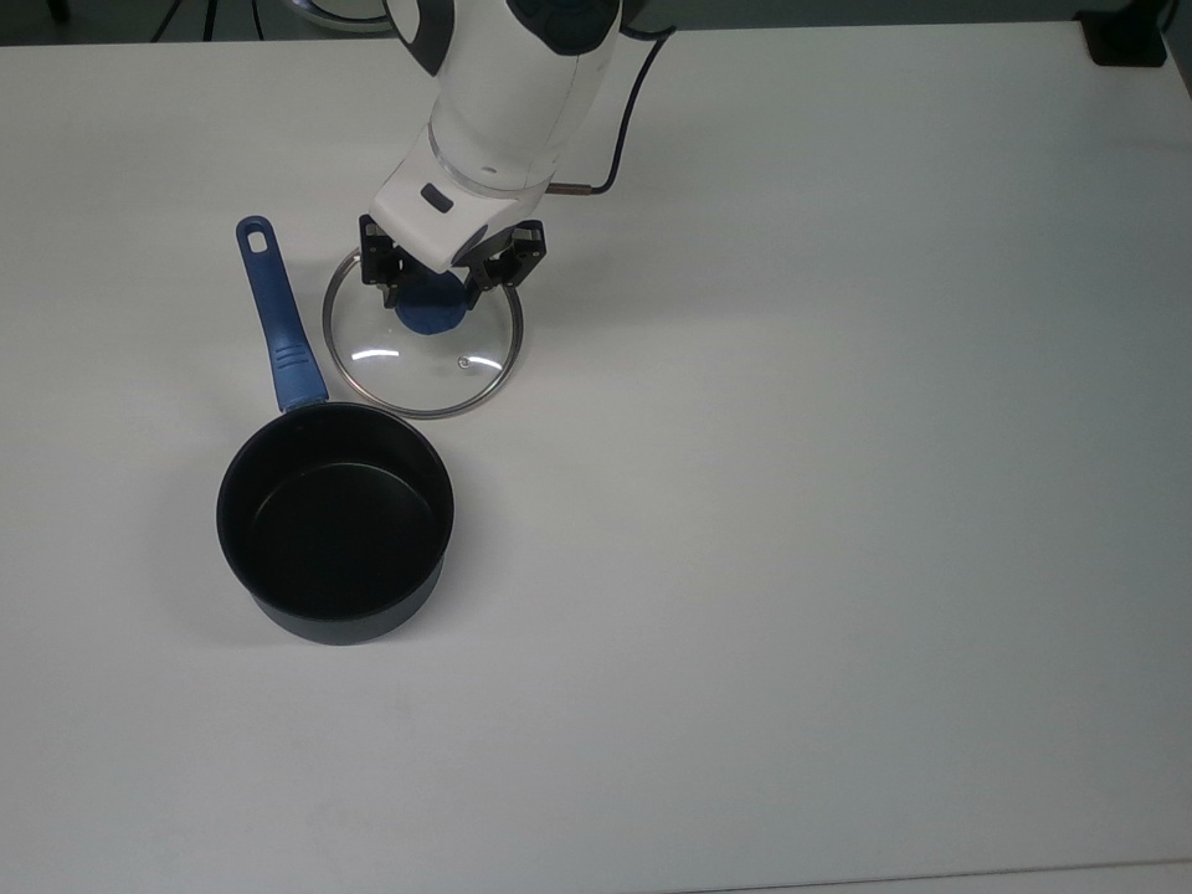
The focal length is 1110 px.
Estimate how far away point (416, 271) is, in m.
0.827
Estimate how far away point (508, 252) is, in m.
0.863
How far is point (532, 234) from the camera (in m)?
0.827
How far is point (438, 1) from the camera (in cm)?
62.5
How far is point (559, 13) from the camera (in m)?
0.577
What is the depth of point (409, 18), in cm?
64.6
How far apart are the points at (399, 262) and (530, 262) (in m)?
0.102
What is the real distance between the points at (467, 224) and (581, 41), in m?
0.142
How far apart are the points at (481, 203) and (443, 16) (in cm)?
11.3
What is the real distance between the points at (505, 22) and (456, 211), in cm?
13.7
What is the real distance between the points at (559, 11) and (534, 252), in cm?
26.2
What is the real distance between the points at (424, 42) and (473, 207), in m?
0.101
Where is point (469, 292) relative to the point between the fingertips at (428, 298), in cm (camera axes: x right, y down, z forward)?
3.3, -0.4, -1.1
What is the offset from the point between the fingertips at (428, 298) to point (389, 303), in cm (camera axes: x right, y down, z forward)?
-3.1, 0.7, -1.9
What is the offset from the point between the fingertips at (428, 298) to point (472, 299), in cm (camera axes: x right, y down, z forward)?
3.5, 0.3, -1.2
